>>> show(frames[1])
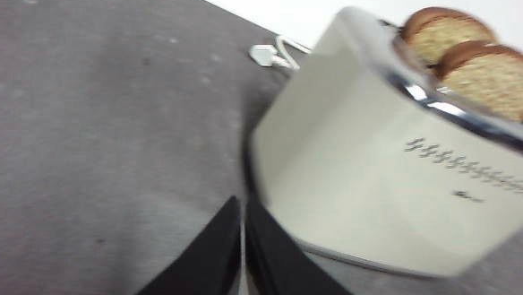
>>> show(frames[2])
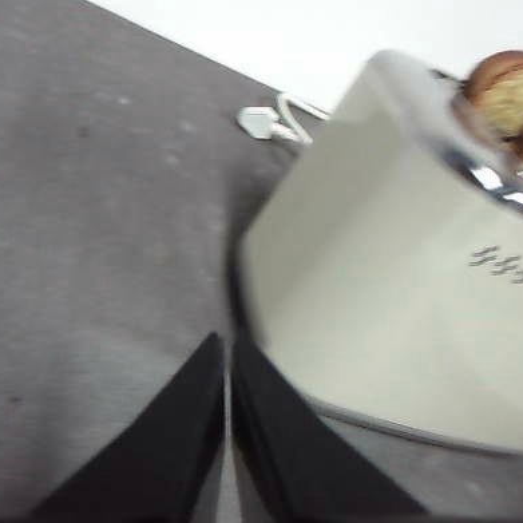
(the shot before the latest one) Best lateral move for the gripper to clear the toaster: left.
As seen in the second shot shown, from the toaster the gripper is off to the left.
